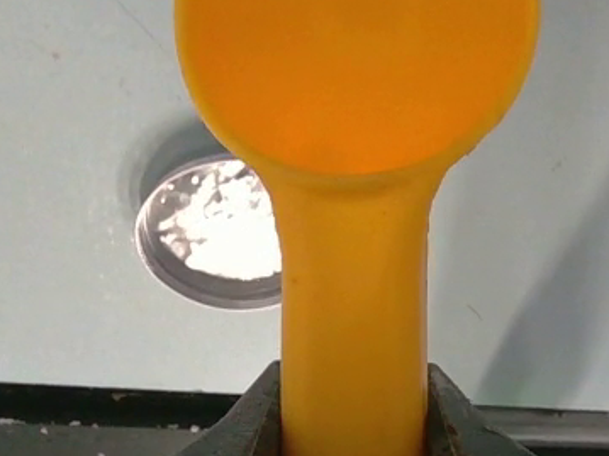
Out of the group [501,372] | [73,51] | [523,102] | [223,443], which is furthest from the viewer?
[501,372]

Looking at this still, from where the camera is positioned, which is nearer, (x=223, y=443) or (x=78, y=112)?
(x=223, y=443)

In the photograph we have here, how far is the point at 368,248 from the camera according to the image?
10.8cm

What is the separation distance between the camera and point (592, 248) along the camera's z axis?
35.1 cm

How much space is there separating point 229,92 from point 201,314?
26.8cm

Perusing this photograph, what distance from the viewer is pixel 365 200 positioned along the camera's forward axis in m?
0.108

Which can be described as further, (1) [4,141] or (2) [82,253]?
(2) [82,253]

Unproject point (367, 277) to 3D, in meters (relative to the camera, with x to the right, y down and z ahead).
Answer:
(0.009, 0.007, 0.107)

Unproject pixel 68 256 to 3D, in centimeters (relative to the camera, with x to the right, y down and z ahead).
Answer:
(-10.6, 1.4, 33.8)

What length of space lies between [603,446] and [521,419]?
2.87 inches

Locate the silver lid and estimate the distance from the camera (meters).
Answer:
[209, 228], 0.329 meters

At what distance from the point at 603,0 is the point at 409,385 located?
217mm

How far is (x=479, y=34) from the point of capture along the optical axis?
0.356ft

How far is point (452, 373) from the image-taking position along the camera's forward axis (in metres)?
0.408

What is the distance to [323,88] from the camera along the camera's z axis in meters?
0.107

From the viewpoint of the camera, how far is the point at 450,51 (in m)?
0.108

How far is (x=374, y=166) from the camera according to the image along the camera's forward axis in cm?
10.7

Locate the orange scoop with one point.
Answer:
(353, 33)

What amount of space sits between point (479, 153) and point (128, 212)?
153mm
